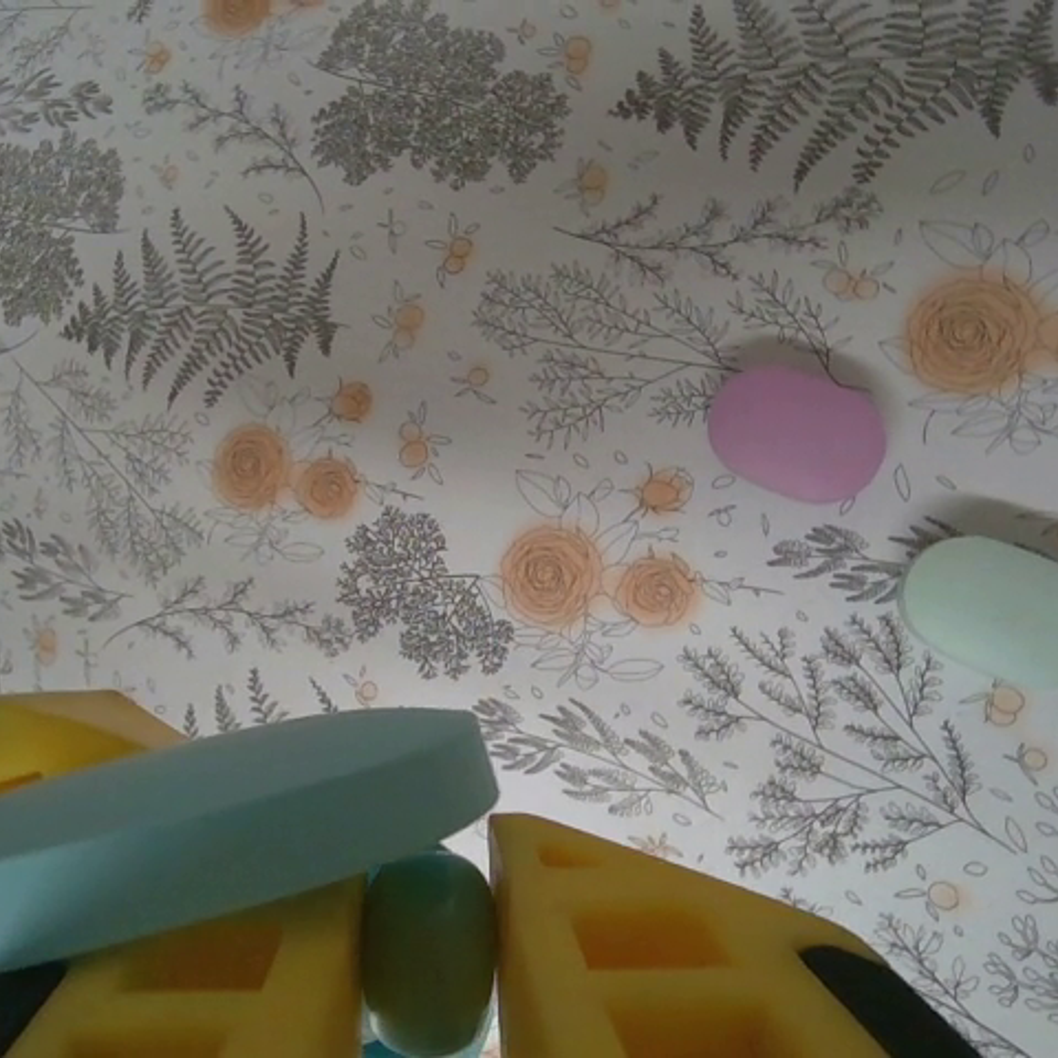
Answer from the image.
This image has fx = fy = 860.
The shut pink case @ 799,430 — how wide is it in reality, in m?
0.060
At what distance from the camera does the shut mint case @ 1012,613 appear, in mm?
269
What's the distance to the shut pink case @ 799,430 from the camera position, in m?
0.296
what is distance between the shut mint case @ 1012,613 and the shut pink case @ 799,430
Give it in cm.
8.7
